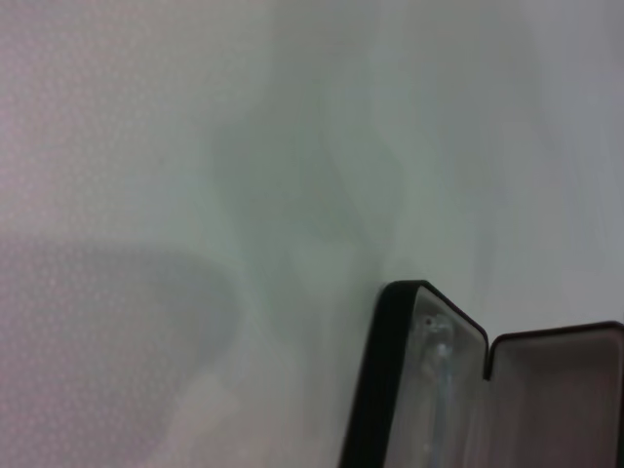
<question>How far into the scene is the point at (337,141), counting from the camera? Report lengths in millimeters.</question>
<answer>188 millimetres or so.</answer>
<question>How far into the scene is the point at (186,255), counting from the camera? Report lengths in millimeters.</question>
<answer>138 millimetres or so.</answer>
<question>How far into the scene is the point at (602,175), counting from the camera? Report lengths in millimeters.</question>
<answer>460 millimetres or so.</answer>
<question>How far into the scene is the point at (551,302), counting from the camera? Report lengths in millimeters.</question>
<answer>352 millimetres or so.</answer>
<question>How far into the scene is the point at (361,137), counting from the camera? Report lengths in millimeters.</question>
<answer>199 millimetres or so.</answer>
